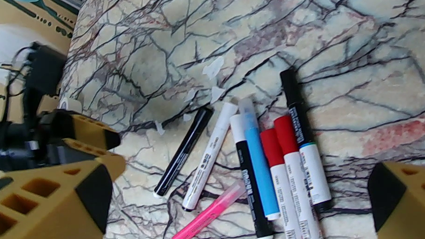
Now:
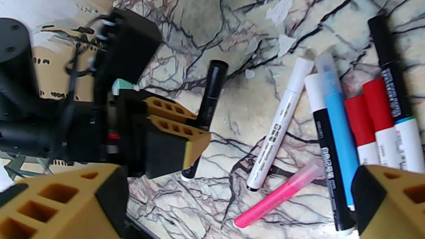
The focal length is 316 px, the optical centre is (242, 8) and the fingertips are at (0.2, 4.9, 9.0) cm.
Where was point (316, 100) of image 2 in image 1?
[238, 134]
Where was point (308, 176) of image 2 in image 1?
[233, 195]
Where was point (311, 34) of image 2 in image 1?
[237, 85]
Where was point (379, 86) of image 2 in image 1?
[286, 121]
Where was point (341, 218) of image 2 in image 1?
[260, 226]
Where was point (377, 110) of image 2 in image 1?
[285, 139]
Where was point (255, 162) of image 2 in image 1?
[189, 188]
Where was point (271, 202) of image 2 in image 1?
[202, 219]
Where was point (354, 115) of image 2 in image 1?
[267, 144]
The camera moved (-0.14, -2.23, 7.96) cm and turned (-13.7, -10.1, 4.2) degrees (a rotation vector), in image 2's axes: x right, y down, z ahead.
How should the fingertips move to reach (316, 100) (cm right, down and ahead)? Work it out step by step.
Match in image 1: (238, 134)
Lens distortion: too large to triangulate
Depth by eye ≈ 24.1 cm
Right of the camera ≈ 6.0 cm
Down from the camera ≈ 7.4 cm
From the fingertips = (right, down, depth) − fingertips = (6.0, 7.4, 24.1) − (0.2, 4.9, 9.0) = (5.8, 2.5, 15.1) cm
Between the fingers? no
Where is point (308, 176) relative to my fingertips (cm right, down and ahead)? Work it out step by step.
Match in image 1: (233, 195)
Lens distortion: too large to triangulate
Depth by eye ≈ 22.8 cm
Right of the camera ≈ 5.5 cm
Down from the camera ≈ 14.0 cm
From the fingertips = (right, down, depth) − fingertips = (5.5, 14.0, 22.8) − (0.2, 4.9, 9.0) = (5.3, 9.1, 13.8) cm
Between the fingers? no
